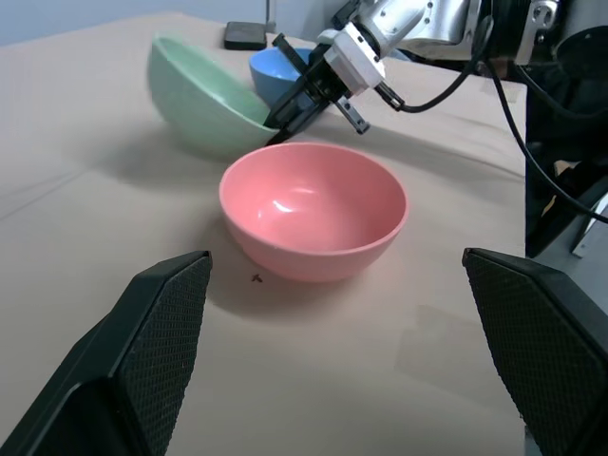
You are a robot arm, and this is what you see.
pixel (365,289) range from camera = 10.3 inches
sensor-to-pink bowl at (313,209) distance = 12.5 inches
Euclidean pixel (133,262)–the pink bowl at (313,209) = 5.7 inches
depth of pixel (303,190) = 12.9 inches
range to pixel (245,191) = 11.2 inches
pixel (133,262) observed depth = 10.3 inches
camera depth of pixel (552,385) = 2.6 inches
